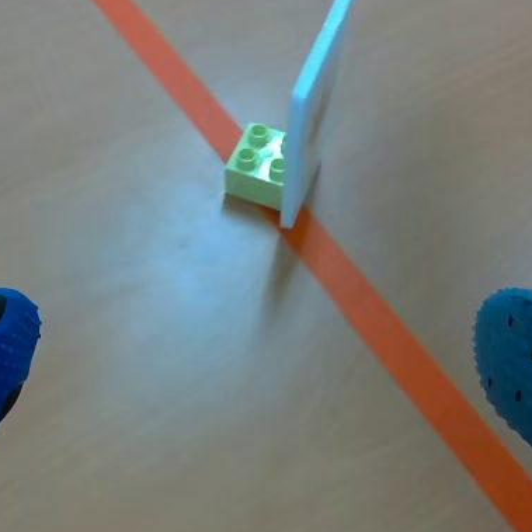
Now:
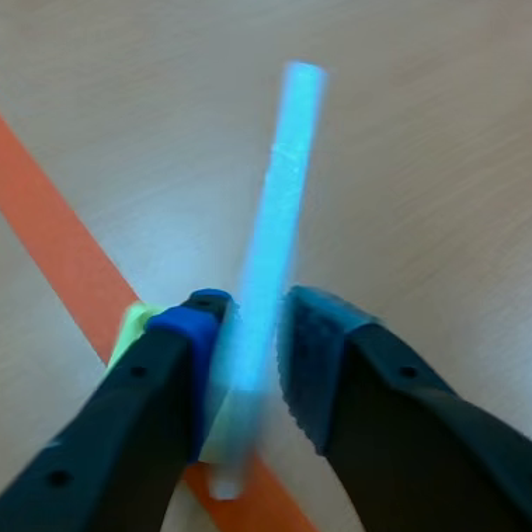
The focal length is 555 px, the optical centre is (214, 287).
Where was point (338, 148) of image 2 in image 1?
[366, 48]
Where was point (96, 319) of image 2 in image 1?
[218, 140]
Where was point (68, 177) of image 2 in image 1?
[197, 63]
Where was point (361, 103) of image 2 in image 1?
[384, 19]
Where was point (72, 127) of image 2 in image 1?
[197, 32]
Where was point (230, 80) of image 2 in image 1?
[297, 3]
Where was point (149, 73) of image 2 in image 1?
out of view
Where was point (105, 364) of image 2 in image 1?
[225, 163]
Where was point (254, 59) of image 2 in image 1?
out of view
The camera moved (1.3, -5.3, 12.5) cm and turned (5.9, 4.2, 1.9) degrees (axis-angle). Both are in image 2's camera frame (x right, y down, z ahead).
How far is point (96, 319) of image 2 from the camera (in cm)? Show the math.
In image 1: (218, 140)
Lens distortion: small
With the camera's turn undone = (218, 140) rotated by (-5.9, -4.2, -1.9) degrees = (174, 200)
Parallax in y = 200 − 319 = -119 px
Pixels from centre = 200 − 287 = -87 px
Depth = (focal length × move down − pixels from centre × move ahead) / parallax = (555 × (-5.3) − (-87) × 12.5) / (-119) = (-2941.5 − (-1087.5)) / (-119) = -1854 / (-119) = 15.6 cm
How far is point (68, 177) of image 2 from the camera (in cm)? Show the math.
In image 1: (197, 63)
Lens distortion: small
With the camera's turn undone = (197, 63) rotated by (-5.9, -4.2, -1.9) degrees = (151, 127)
Parallax in x = 151 − 68 = 83 px
Pixels from centre = 151 − 214 = -63 px
Depth = (focal length × move right − pixels from centre × move ahead) / parallax = (555 × 1.3 − (-63) × 12.5) / 83 = (721.5 − (-787.5)) / 83 = 1509 / 83 = 18.2 cm
